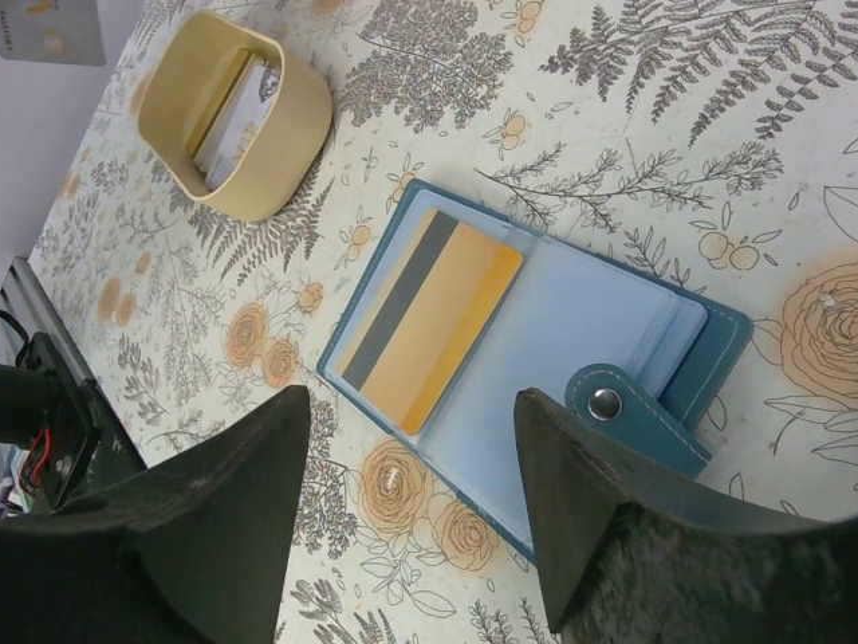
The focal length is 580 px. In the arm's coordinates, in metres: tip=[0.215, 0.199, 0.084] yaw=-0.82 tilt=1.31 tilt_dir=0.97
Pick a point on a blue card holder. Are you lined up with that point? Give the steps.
Blue card holder: pixel (656, 421)
Where the gripper would land if lowered straight down: (552, 440)
Gap right in the image ≈ 0.044 m
Gap up in the image ≈ -0.003 m
Image right, in the arm's axes = (cos(yaw), sin(yaw)) = (cos(-0.82), sin(-0.82)) = (0.682, -0.731)
Image up, in the arm's axes = (-sin(yaw), cos(yaw)) = (0.731, 0.682)
Move = gap right * image right + gap up * image up = 0.044 * (0.682, -0.731) + (-0.003) * (0.731, 0.682) = (0.028, -0.034) m
New position = tip + move = (0.215, 0.199) + (0.028, -0.034) = (0.243, 0.165) m
Length of the move = sqrt(0.028^2 + (-0.034)^2) = 0.044 m
Lined up (within 0.02 m)? 0.044 >= 0.02, so no
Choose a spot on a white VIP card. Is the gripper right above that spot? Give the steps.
White VIP card: pixel (47, 30)
Where the gripper would land if lowered straight down: (552, 440)
Gap right in the image ≈ -0.200 m
Gap up in the image ≈ 0.218 m
Image right, in the arm's axes = (cos(yaw), sin(yaw)) = (cos(-0.82), sin(-0.82)) = (0.682, -0.731)
Image up, in the arm's axes = (-sin(yaw), cos(yaw)) = (0.731, 0.682)
Move = gap right * image right + gap up * image up = -0.200 * (0.682, -0.731) + 0.218 * (0.731, 0.682) = (0.023, 0.295) m
New position = tip + move = (0.215, 0.199) + (0.023, 0.295) = (0.238, 0.494) m
Length of the move = sqrt(0.023^2 + 0.295^2) = 0.296 m
Lined up (within 0.02 m)? 0.296 >= 0.02, so no
